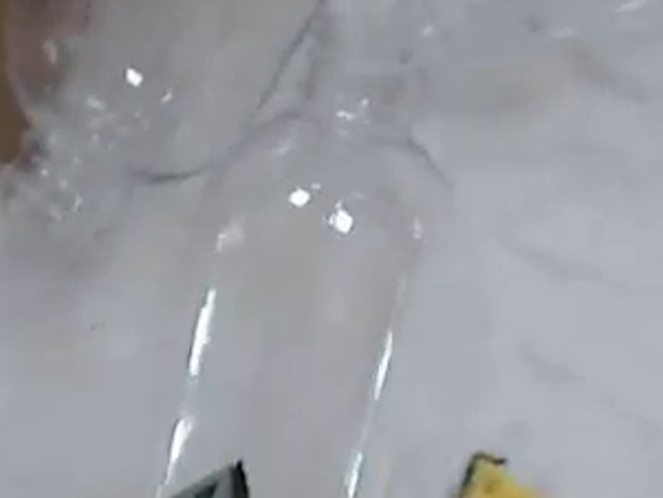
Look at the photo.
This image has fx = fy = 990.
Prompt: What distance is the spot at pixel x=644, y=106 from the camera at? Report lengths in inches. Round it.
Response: roughly 7 in

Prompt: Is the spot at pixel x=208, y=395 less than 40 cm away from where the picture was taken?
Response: yep

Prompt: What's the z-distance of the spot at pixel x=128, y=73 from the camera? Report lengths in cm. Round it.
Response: roughly 19 cm

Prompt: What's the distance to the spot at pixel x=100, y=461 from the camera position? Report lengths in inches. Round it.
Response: roughly 8 in

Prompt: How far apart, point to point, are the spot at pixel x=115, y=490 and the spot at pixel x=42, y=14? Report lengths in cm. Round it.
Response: roughly 10 cm

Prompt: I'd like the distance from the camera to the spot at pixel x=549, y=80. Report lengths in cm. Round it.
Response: roughly 17 cm

